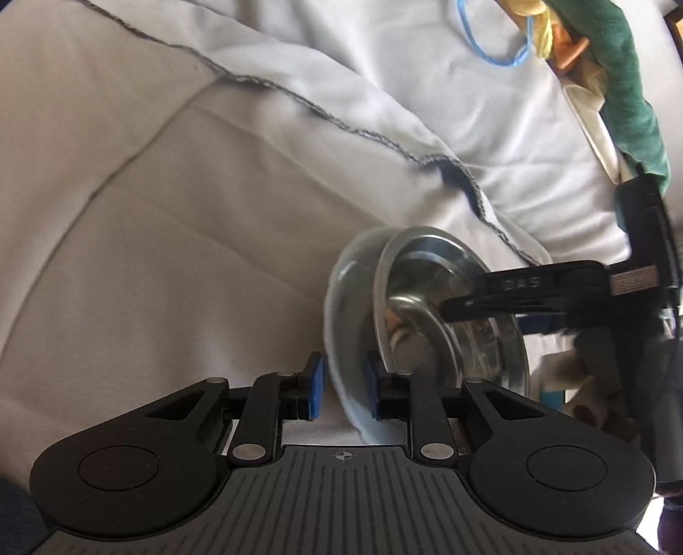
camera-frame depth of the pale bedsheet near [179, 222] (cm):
19
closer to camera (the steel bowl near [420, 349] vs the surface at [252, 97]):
steel bowl near [420, 349]
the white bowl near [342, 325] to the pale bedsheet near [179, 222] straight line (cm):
13
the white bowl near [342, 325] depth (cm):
14
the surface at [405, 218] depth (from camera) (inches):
13
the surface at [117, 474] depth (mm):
44
